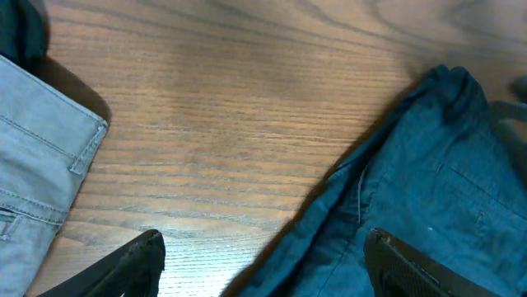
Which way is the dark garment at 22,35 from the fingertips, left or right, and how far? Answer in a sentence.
Lining my fingers up with the dark garment at 22,35 takes a sideways move of 19.2 centimeters to the left.
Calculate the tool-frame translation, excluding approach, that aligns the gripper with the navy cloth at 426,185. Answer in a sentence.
The gripper should go 17.6 centimeters to the right and 9.1 centimeters down.
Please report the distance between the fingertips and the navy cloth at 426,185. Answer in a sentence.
Distance from the claw tips to the navy cloth at 426,185 is estimated at 26.2 centimeters.
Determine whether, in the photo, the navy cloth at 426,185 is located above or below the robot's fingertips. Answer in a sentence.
The navy cloth at 426,185 appears above the robot's fingertips in the photo.
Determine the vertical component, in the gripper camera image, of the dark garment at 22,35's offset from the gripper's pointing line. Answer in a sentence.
The end-effector-frame vertical offset from the gripper line to the dark garment at 22,35 comes out to 6.0 centimeters up.
